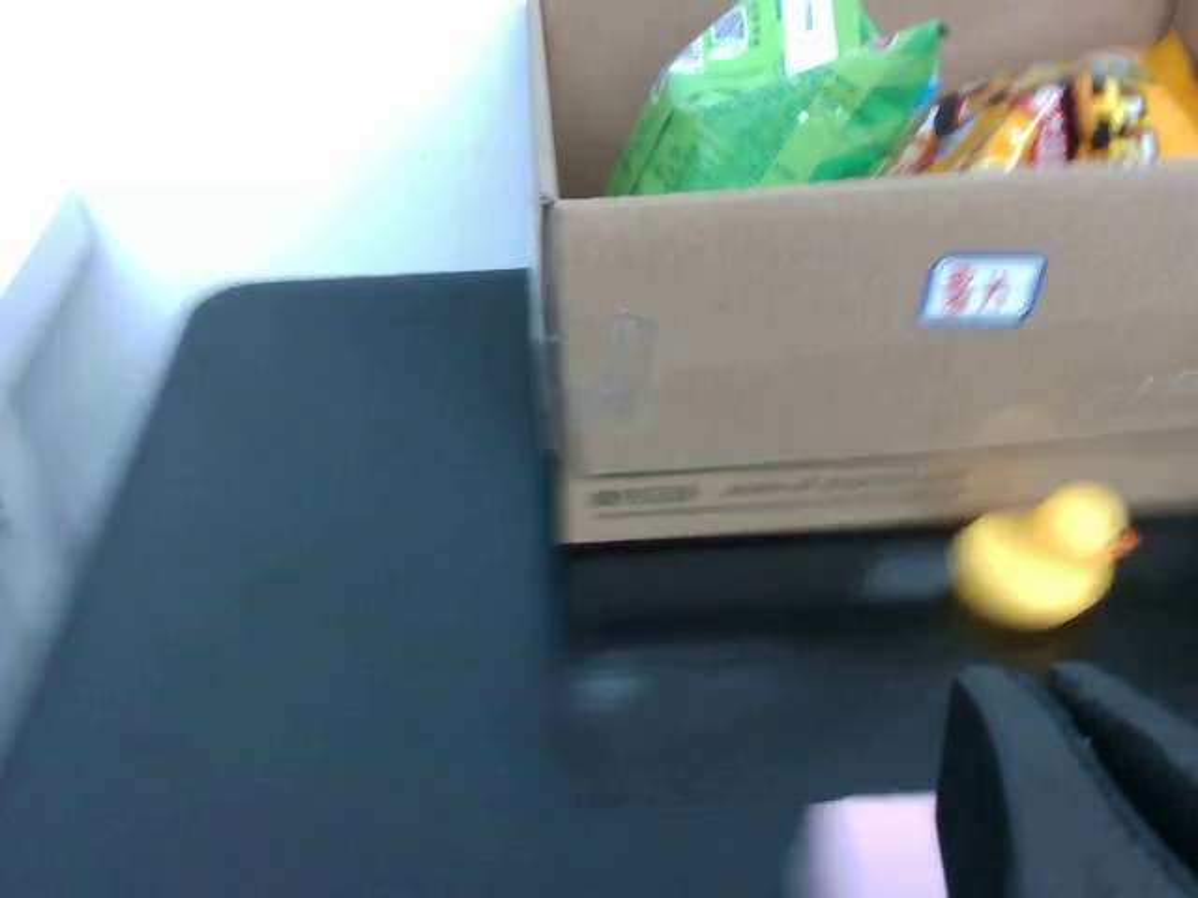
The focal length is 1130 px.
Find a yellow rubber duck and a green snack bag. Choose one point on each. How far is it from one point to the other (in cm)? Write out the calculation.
Yellow rubber duck: pixel (1034, 569), depth: about 41.3 cm
Green snack bag: pixel (788, 94), depth: about 41.3 cm
Offset in the image plane: about 19.4 cm
Depth offset = 41.3 - 41.3 = 0.0 cm
Distance = sqrt(offset in the image plane^2 + depth offset^2) = sqrt(19.4^2 + 0.0^2) = 19.4 cm
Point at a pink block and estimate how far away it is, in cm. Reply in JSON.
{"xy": [867, 846], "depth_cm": 31.7}
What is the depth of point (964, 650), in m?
0.403
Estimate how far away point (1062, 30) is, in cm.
53.2
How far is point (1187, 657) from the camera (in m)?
0.399
